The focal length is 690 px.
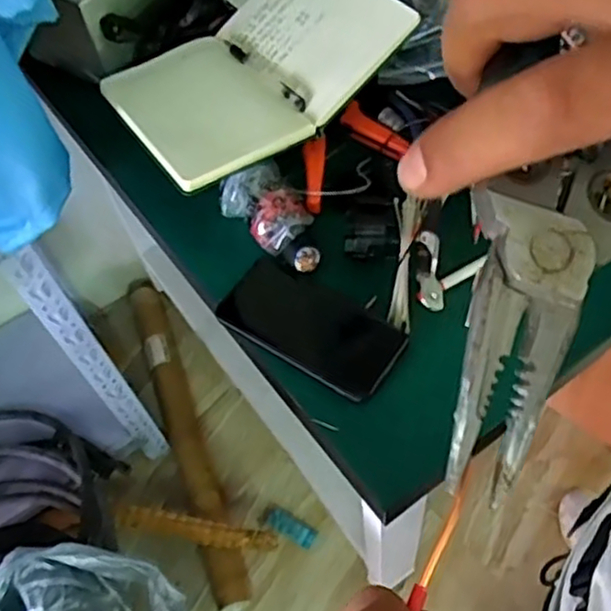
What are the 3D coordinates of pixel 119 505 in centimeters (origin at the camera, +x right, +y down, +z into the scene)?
(-37.5, 40.5, 139.4)

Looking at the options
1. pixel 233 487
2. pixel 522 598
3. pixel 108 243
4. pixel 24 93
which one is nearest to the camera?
pixel 24 93

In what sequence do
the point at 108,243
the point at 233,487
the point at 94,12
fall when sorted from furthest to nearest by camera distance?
the point at 108,243 > the point at 233,487 > the point at 94,12

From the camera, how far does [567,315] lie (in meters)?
0.168

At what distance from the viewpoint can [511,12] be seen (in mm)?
167

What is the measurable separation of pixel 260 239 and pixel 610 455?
1036 millimetres

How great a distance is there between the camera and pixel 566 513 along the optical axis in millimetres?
1260

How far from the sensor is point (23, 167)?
2.256 ft

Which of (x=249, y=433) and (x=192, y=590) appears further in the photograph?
(x=249, y=433)

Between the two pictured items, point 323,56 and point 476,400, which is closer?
point 476,400

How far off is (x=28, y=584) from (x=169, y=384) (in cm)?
70.3

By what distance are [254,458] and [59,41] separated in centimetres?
89.1

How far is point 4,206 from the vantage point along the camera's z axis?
71.0cm

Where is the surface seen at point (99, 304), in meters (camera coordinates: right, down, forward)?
(-0.490, -0.002, 1.668)

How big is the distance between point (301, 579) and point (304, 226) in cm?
84.4

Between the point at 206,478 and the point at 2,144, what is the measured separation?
2.751 ft

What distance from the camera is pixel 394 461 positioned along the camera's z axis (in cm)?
54.3

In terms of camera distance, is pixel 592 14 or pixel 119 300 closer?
pixel 592 14

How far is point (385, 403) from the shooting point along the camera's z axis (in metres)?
0.557

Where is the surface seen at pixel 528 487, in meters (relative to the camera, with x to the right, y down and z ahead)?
(0.441, 0.359, 1.325)

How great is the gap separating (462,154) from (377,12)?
57.2 centimetres

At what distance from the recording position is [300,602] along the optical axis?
1.211 m

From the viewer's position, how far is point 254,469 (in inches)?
55.95
